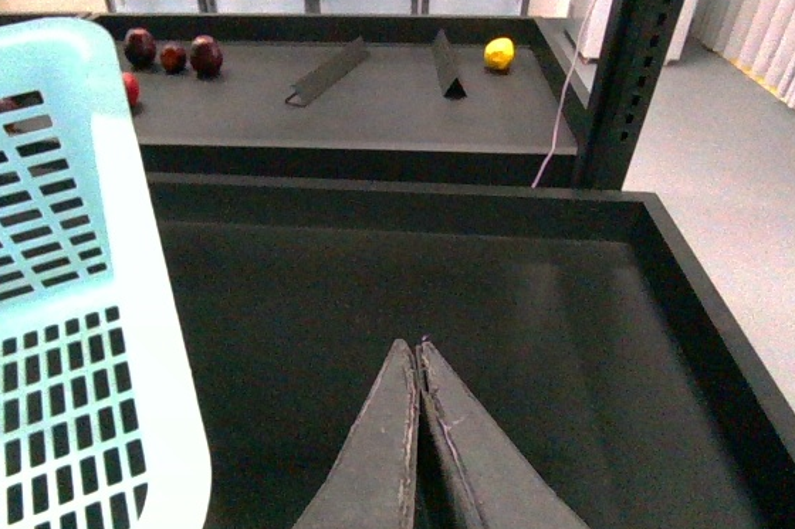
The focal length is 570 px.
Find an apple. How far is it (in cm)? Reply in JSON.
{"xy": [206, 57], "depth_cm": 125.1}
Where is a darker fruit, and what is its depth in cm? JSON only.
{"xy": [172, 54], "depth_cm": 128.5}
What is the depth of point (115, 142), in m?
0.232
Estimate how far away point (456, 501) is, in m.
0.070
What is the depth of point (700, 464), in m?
0.518
